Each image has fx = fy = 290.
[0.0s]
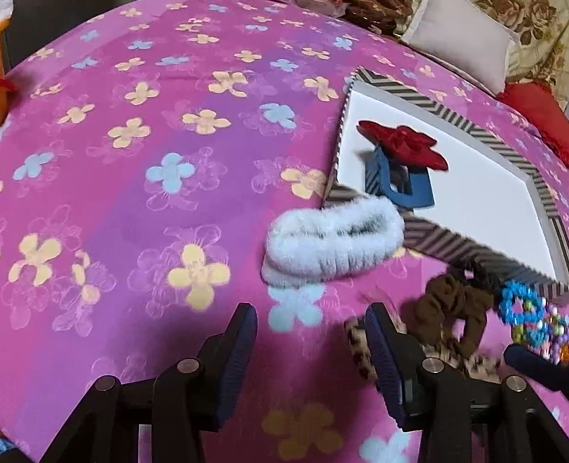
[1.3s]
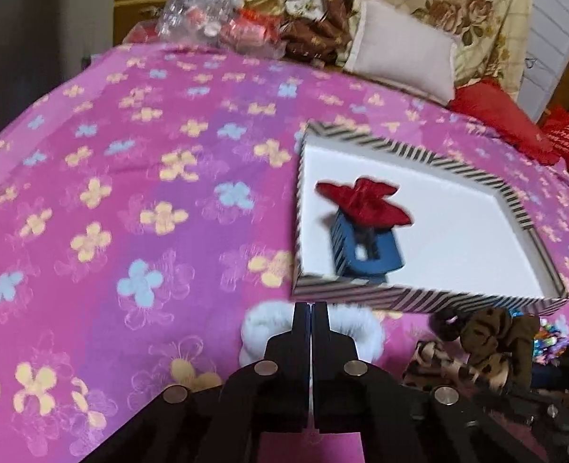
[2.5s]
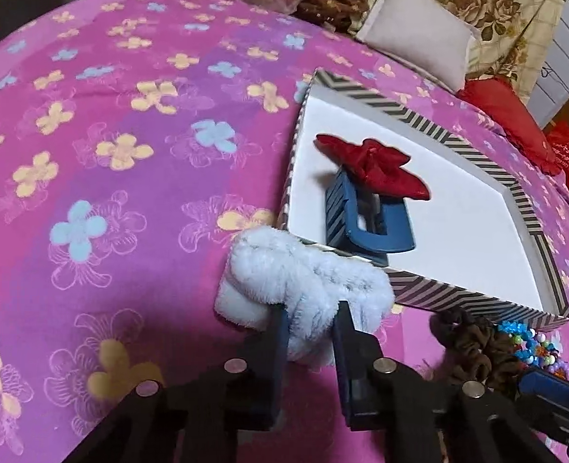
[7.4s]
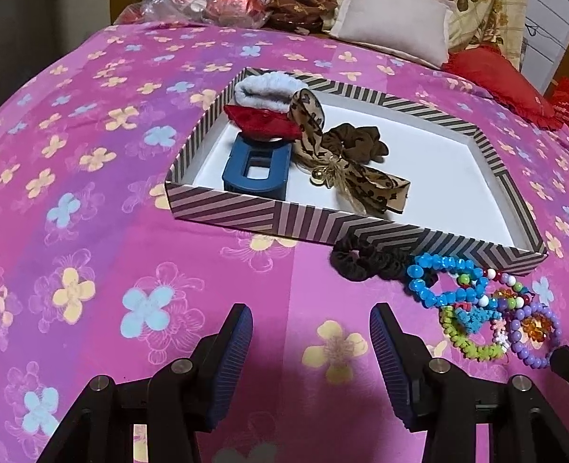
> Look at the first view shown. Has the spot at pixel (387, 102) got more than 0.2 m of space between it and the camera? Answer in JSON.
{"result": true}
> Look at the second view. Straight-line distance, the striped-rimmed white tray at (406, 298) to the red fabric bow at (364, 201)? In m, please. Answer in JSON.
{"result_m": 0.087}
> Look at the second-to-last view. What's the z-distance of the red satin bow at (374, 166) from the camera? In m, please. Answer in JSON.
{"result_m": 0.179}
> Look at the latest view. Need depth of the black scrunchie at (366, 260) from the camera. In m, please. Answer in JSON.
{"result_m": 0.188}
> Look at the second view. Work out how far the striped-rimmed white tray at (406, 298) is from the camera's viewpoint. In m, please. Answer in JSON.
{"result_m": 0.200}
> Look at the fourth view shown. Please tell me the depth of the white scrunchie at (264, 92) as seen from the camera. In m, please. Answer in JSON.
{"result_m": 0.288}
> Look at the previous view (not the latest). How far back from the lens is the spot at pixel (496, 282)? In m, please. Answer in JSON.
{"result_m": 0.230}
